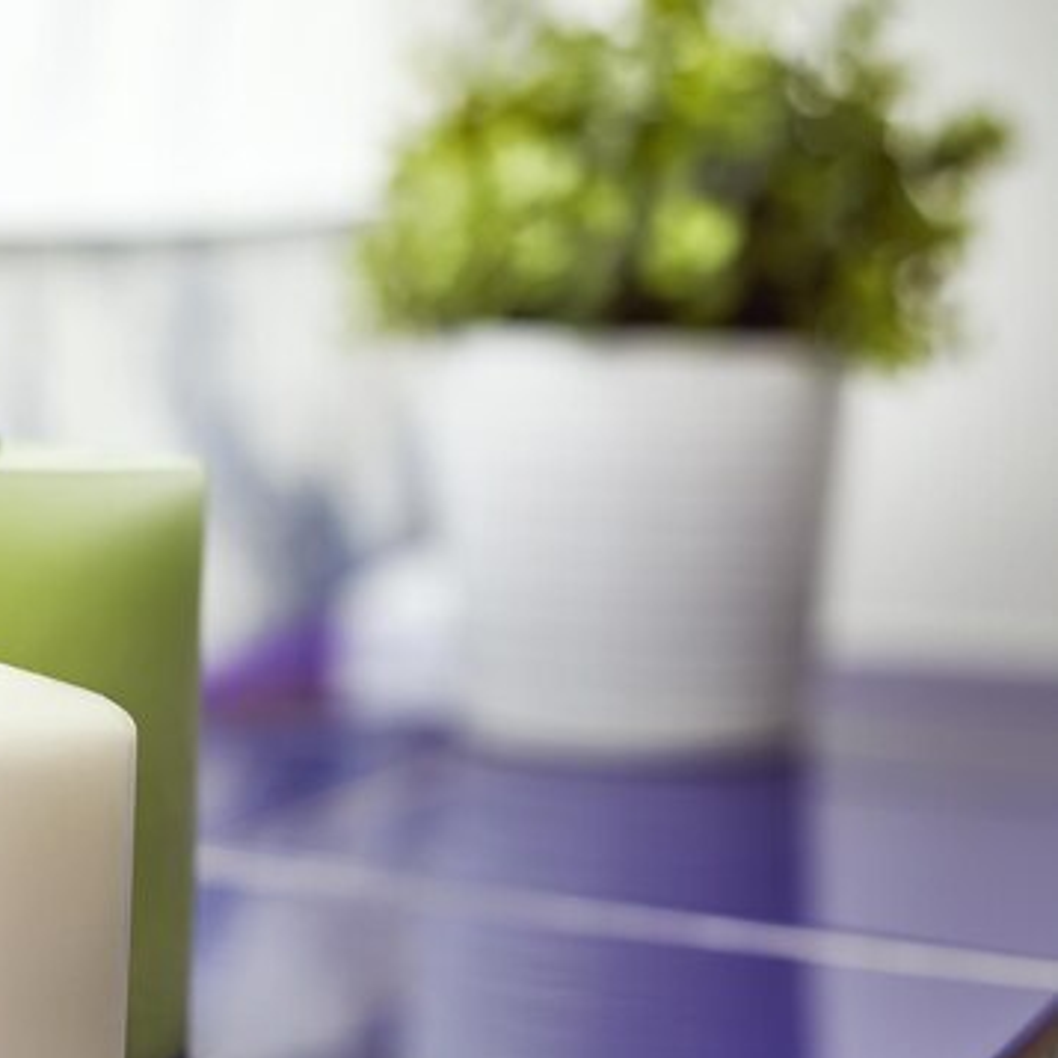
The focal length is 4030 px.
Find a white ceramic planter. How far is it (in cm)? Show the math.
Location: (632, 534)
Endpoints: (620, 333), (644, 754)
Size in pixels = sqrt((644 - 620)^2 + (754 - 333)^2) = 422 px
Actual size ≈ 10.8 cm
Depth = focal length * actual size / size in pixels = 4030 * 10.8 / 422 = 103.1 cm
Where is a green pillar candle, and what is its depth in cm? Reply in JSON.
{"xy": [34, 609], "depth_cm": 64.5}
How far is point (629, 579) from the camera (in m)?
1.026
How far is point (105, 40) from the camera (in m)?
1.022
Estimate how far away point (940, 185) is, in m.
1.072
